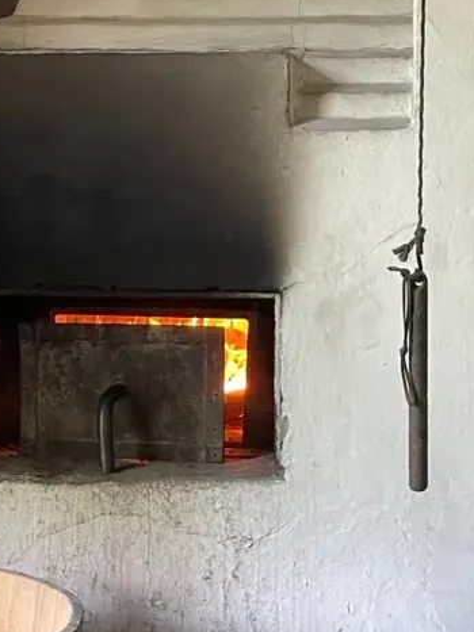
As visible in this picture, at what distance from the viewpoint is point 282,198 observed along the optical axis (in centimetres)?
222

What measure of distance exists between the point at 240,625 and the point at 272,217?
0.77 metres

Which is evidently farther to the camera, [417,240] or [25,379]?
[25,379]

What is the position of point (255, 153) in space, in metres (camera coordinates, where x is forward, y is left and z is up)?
(2.21, -0.03, 0.30)

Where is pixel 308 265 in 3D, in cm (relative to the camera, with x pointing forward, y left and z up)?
(222, -13, 9)

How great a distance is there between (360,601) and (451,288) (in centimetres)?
60

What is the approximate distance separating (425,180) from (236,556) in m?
0.79

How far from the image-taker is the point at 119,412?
244 centimetres

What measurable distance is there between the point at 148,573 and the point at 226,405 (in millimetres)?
469

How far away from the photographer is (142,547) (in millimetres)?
2280

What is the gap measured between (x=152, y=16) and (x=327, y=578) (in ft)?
3.63

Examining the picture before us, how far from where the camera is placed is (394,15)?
2221mm

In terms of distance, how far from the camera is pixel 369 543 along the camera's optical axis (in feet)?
7.31

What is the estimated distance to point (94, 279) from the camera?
227cm

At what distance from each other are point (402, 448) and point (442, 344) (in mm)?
207

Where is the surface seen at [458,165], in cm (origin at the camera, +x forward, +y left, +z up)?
(215, -40, 27)

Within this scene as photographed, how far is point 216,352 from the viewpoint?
2.38m

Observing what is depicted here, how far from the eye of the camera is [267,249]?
2229 millimetres

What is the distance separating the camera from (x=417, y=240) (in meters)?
2.03
